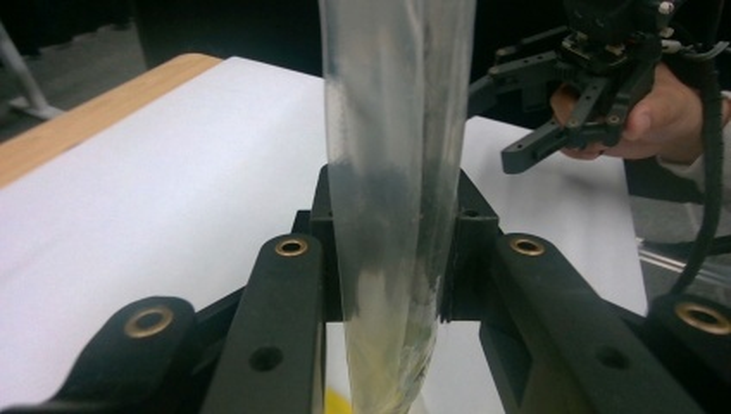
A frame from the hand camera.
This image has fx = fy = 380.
From where the picture was taken, pixel (299, 92) is about 47 centimeters away.
In this image, the depth of pixel (87, 263) is roughly 27 centimeters.
The bag @ (397, 173) is at a depth of 7 centimeters.
Pixel (690, 109) is at a depth of 27 centimeters.
Comparing how far pixel (380, 332) and pixel (224, 395) are from the camera, the farther is pixel (380, 332).
Pixel (21, 106) has a depth from the camera of 149 centimeters.
As the crow flies, pixel (224, 395) to pixel (380, 332) is 4 centimeters.
